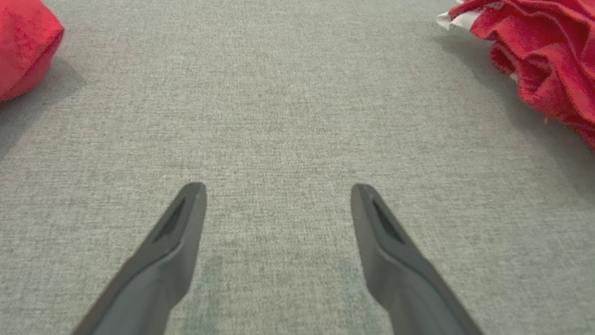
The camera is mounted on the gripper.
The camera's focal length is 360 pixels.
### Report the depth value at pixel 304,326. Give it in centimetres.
11.4

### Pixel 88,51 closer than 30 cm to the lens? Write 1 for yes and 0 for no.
1

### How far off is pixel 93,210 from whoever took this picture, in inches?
5.2

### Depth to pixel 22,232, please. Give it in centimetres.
12.1

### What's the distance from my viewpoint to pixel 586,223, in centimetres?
15.5

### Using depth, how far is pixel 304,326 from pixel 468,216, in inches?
3.2

